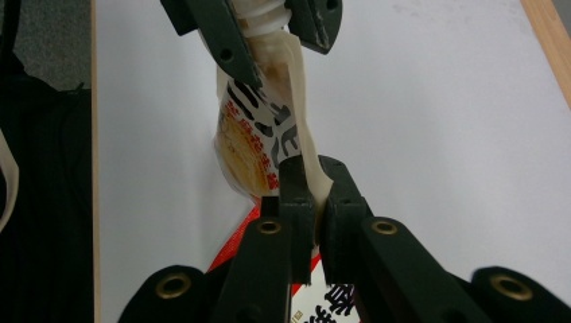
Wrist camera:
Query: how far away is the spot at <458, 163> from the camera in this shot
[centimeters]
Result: 29.0
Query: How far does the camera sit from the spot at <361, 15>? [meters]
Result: 0.326
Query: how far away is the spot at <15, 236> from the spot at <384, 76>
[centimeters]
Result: 38.9
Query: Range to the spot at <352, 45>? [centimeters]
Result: 31.1
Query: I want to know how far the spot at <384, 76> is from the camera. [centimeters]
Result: 30.6
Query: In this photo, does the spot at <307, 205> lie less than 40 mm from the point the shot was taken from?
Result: No
